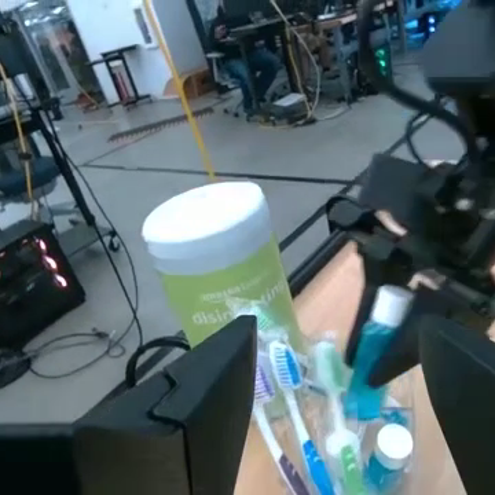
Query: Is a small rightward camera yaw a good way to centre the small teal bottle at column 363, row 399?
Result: yes
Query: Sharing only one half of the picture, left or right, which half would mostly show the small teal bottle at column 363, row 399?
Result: right
